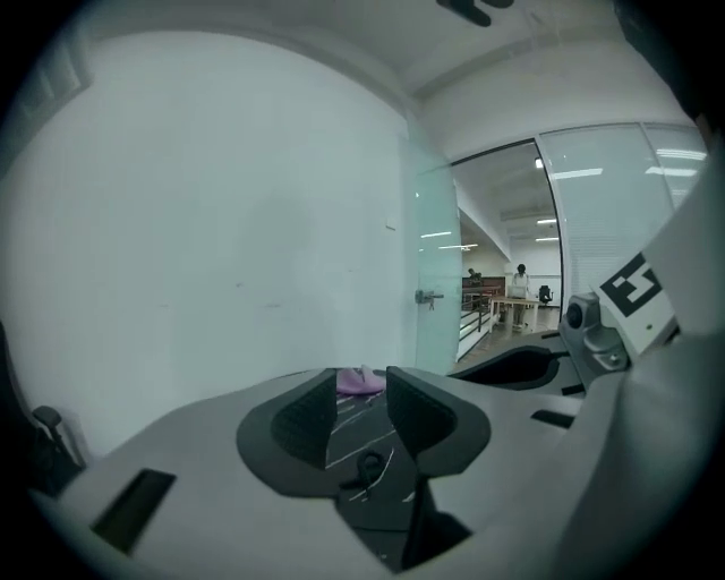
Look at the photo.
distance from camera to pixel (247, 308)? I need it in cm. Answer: 54.8cm.
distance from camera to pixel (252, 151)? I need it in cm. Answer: 49.5cm.
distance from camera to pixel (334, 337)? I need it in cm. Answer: 76.5cm.
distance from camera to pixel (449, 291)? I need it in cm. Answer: 128.5cm.
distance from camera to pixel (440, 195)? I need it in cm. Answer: 123.8cm.
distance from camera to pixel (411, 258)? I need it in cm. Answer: 108.5cm.
